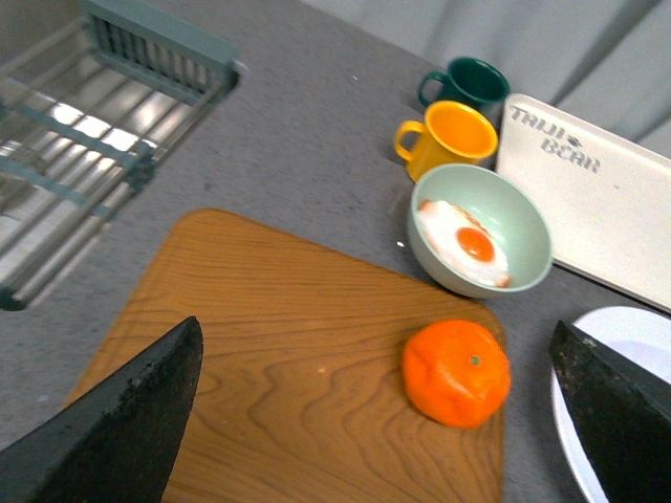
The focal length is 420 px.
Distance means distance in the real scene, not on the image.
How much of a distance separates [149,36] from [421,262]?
1.361 feet

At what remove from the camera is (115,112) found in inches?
19.57

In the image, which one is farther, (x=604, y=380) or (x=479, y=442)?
(x=479, y=442)

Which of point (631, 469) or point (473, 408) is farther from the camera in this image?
point (473, 408)

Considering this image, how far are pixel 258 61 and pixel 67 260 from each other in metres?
0.313

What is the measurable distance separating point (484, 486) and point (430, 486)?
0.138ft

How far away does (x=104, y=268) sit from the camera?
1.035 ft

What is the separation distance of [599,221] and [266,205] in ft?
1.278

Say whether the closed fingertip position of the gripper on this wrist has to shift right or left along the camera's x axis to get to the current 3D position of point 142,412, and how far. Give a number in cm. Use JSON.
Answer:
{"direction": "left", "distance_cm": 4.4}

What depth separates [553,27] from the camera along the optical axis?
1.659ft

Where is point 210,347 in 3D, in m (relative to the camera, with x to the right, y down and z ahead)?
(-0.088, 0.063, 0.295)

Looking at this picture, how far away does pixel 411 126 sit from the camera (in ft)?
1.354

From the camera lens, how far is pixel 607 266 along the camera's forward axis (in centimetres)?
45.5

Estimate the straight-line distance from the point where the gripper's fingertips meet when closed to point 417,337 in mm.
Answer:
203

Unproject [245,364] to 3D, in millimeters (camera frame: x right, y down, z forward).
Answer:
(-63, 75, 295)

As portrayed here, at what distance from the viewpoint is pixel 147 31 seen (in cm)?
48.3

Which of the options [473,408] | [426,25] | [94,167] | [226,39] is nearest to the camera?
[473,408]

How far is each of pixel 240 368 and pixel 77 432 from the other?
23.6cm

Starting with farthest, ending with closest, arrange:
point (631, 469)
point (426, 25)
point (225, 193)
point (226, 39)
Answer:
point (426, 25) → point (226, 39) → point (225, 193) → point (631, 469)

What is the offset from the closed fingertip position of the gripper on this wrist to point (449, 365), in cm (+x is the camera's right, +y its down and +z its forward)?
(6.4, 5.1, 16.9)

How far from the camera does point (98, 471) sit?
6.3 centimetres

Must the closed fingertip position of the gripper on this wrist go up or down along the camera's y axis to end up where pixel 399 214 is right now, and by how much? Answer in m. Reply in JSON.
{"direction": "up", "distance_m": 0.062}

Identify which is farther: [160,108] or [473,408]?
[160,108]

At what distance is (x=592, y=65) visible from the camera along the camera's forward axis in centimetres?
53.2

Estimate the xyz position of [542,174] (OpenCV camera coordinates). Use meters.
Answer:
(0.256, -0.102, 0.512)

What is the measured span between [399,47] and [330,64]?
0.128 m

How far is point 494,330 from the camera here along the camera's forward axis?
362 millimetres
